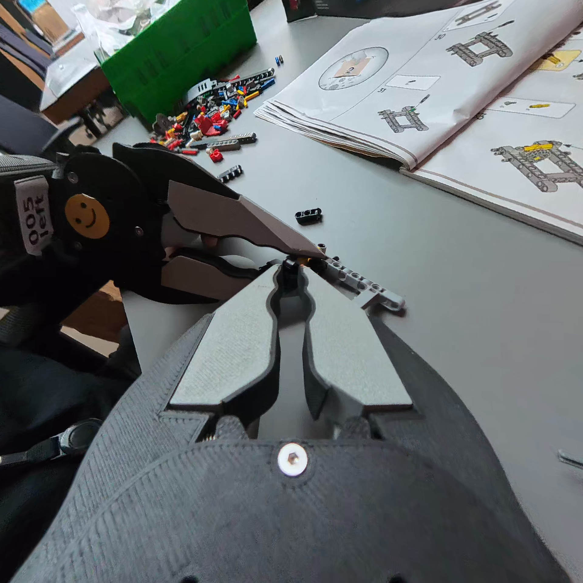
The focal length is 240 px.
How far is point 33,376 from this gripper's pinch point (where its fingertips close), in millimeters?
304

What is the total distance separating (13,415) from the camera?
0.707 feet

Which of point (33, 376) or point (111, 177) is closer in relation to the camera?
point (111, 177)

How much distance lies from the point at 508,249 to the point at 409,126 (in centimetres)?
13.6

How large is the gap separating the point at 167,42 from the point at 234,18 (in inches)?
5.15

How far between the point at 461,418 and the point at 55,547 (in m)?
0.086

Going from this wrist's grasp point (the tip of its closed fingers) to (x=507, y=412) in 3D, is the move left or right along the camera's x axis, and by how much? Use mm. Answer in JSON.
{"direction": "right", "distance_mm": 104}

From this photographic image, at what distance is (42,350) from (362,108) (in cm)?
53.3

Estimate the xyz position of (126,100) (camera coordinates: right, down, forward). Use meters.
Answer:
(-0.293, -0.339, 0.435)

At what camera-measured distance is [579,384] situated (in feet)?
0.369

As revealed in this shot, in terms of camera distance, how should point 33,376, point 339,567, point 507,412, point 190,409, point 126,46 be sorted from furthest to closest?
point 126,46 → point 33,376 → point 507,412 → point 190,409 → point 339,567

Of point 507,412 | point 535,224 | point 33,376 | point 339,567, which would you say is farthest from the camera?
point 33,376

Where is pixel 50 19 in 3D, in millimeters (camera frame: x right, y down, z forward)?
(-3590, -4046, 3640)

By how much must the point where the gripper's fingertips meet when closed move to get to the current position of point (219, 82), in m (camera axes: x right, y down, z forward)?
(-0.133, -0.375, 0.302)

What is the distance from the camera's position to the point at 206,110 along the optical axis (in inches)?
15.72

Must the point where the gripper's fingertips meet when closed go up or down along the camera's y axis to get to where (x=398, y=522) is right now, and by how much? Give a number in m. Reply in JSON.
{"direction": "down", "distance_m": 0.054}

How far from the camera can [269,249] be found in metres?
0.220

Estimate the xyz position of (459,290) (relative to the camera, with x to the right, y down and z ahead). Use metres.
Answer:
(0.103, -0.001, 0.149)

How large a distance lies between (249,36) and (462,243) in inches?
22.83

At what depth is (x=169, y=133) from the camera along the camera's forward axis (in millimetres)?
394

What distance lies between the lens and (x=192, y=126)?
392 millimetres

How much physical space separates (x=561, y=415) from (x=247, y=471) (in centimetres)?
14.6

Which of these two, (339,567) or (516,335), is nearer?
(339,567)

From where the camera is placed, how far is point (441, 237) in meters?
0.169

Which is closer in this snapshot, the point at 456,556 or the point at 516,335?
the point at 456,556

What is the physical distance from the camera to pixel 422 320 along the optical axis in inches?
5.88

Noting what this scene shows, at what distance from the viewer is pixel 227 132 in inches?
13.99
